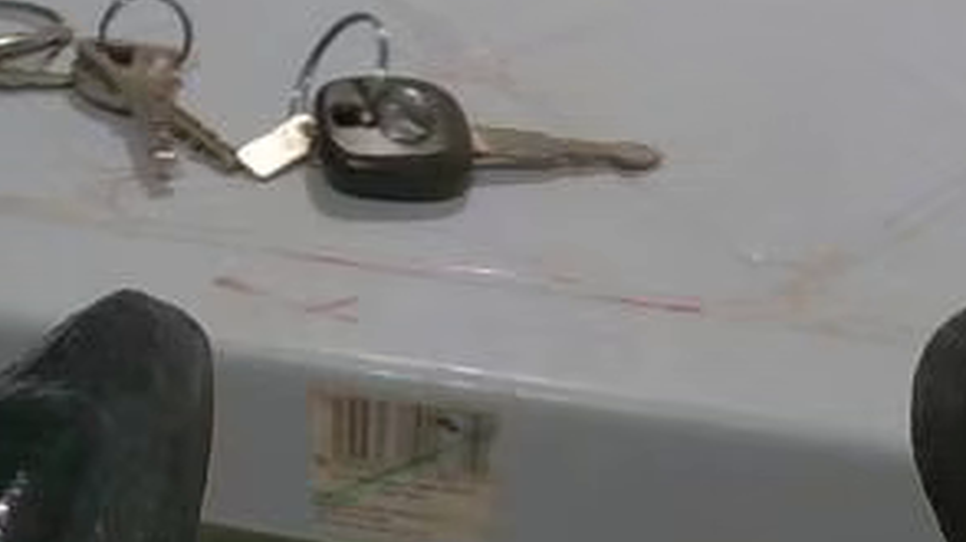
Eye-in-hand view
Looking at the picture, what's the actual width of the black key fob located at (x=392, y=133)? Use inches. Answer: 1.3
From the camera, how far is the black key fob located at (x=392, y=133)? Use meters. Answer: 0.279
